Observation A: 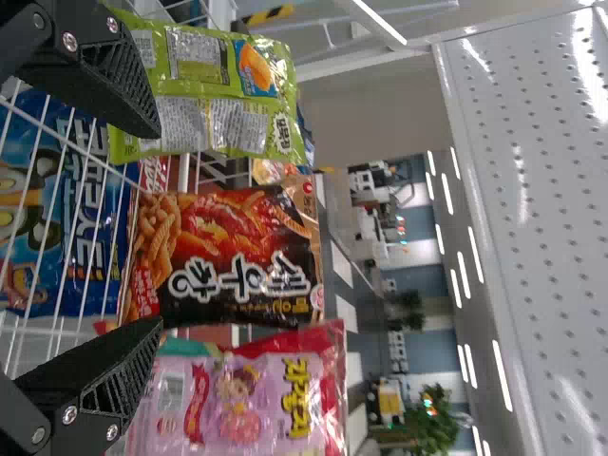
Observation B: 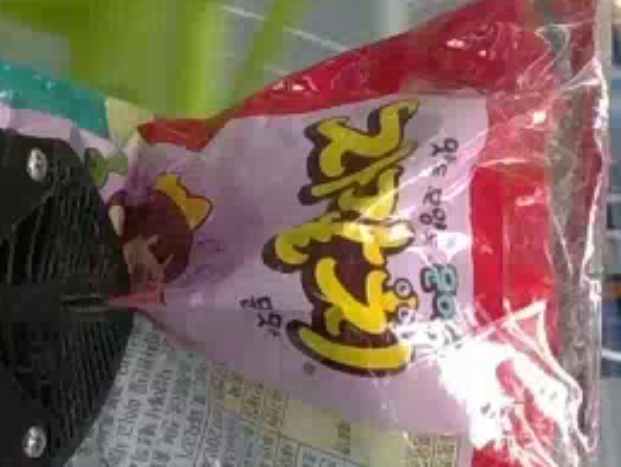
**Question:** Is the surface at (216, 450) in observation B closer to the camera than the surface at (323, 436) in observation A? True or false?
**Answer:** True.

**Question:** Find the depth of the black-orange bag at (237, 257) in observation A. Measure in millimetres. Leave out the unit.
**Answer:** 367

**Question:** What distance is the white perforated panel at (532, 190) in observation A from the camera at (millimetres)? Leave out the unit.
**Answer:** 365

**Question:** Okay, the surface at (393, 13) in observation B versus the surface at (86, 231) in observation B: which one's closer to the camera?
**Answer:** surface at (86, 231) in observation B

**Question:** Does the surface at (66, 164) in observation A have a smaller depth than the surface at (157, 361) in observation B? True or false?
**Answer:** False.

